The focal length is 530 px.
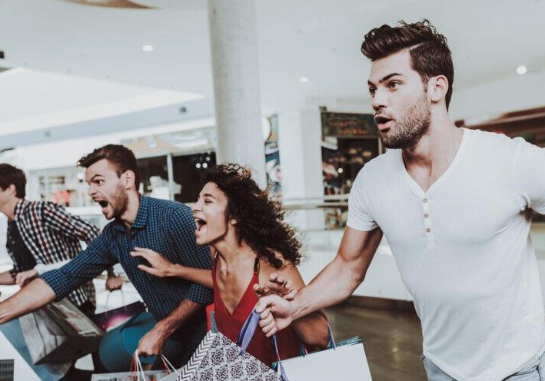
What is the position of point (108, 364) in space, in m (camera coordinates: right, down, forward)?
(-0.87, 0.92, 2.76)

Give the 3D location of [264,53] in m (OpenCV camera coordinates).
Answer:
(-0.15, -2.55, 10.09)

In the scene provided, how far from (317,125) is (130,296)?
8.78m

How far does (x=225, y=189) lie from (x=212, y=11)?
395cm

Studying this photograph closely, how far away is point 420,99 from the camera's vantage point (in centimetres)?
167

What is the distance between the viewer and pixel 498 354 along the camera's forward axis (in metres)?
1.59

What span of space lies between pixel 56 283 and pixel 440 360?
1836 millimetres

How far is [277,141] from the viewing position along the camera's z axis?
16.1 metres

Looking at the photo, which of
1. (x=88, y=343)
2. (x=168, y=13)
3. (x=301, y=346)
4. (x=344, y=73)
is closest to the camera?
(x=301, y=346)

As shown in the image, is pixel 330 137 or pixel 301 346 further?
pixel 330 137

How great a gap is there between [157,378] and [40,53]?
27.1ft

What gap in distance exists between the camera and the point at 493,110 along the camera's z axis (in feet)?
47.0

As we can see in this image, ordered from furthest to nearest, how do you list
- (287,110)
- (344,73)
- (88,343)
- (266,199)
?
(287,110), (344,73), (88,343), (266,199)

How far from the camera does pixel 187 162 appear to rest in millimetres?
17647

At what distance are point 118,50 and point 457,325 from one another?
863cm

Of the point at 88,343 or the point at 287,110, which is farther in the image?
the point at 287,110

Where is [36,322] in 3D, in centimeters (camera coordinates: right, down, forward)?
(-127, 71, 282)

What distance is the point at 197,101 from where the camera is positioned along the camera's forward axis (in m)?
15.5

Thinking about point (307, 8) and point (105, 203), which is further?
point (307, 8)

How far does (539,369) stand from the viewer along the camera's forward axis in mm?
1612

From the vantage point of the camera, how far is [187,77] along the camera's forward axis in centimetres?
1158

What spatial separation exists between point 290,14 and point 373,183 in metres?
6.60

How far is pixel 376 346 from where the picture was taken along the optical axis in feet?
16.6
